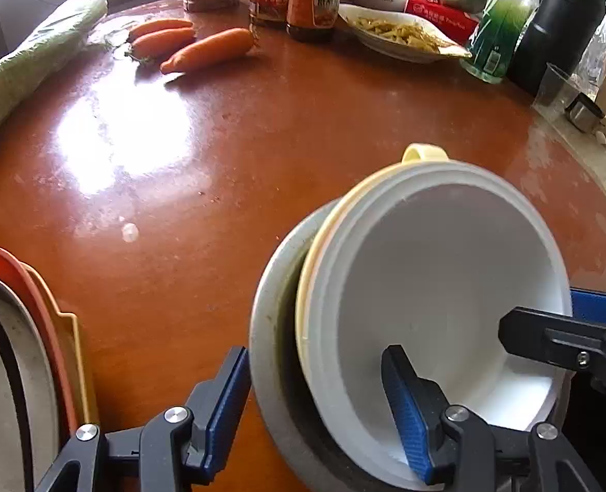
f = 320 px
What's the range from the camera to the spot at (98, 233)? About 16.6 cm.
Which would the camera see as farther away: the spot at (221, 132) or the spot at (562, 106)? The spot at (562, 106).
Is the spot at (139, 441) more remote from the camera than the spot at (221, 115)? Nope.
How far do you reckon the spot at (305, 418) is from the spot at (98, 233)? About 16.2 cm.
i need the depth for the spot at (436, 464) About 5.8 cm.
What depth would a depth sensor at the camera report for the spot at (305, 418)? About 8.9 cm.
